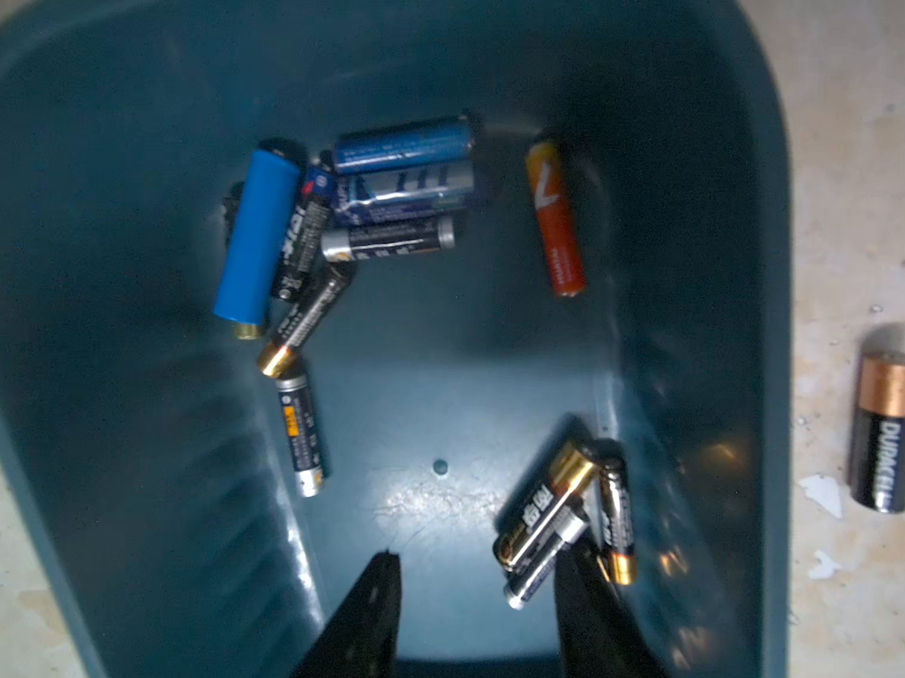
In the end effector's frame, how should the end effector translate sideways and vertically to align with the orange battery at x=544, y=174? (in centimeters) 2.1 centimeters to the right, 7.8 centimeters up
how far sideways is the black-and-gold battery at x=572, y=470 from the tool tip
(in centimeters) 3.6 centimeters to the right
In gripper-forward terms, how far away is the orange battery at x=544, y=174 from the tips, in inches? Around 2.7 inches
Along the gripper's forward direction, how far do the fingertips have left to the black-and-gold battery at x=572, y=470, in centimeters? Around 4.7 centimeters
